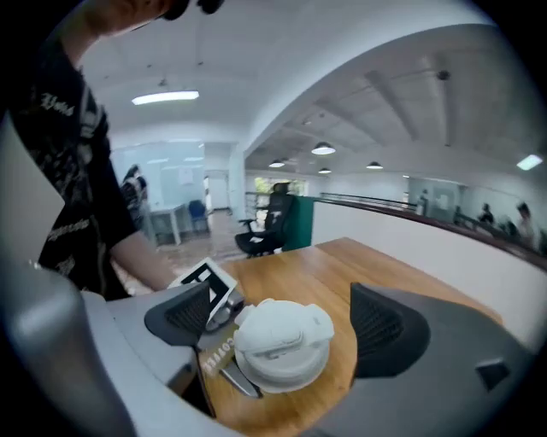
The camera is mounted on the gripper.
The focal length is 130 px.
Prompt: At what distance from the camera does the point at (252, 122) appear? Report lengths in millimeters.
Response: 2697 mm

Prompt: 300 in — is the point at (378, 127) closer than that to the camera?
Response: Yes

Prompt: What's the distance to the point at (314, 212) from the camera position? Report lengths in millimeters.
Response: 1160 mm

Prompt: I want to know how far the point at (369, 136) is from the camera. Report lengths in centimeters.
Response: 392 cm

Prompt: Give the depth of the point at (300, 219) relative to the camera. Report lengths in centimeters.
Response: 142 cm

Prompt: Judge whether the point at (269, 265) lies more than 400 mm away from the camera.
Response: Yes

